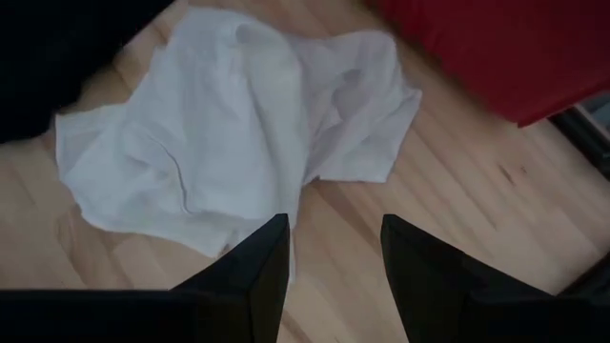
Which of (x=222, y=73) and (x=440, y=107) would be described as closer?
(x=222, y=73)

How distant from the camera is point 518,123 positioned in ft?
1.12

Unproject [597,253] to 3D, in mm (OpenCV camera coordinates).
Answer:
(326, 90, 346)

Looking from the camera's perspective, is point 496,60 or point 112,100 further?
point 112,100

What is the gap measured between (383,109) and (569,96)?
180mm

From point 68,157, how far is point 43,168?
0.04 meters

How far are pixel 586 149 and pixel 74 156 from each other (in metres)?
0.64

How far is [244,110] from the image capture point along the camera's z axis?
26.5cm

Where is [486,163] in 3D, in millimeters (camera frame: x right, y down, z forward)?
(215, -12, 370)

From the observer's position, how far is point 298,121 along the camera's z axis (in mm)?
287

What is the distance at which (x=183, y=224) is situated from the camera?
0.38m

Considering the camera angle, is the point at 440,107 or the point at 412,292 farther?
the point at 440,107

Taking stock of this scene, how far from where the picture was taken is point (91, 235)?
39.0 centimetres

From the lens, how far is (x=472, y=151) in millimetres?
373

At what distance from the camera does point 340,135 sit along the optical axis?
38.6cm

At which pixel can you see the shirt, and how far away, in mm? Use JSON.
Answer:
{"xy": [229, 124], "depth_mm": 273}

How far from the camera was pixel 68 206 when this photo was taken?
399 millimetres

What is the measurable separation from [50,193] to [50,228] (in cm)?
4.5
